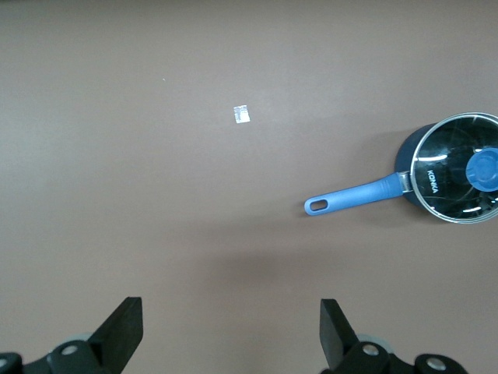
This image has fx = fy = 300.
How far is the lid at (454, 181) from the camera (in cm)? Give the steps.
Actual size ≈ 16.5 cm
Opposite edges: (454, 116), (454, 221)
Apparent size = 221 - 116 = 105 px
Distance from the camera = focal length · actual size / apparent size = 300 · 16.5 / 105 = 47.1 cm
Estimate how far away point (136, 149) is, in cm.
57.5
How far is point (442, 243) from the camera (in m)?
0.55
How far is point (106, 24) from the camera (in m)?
0.56
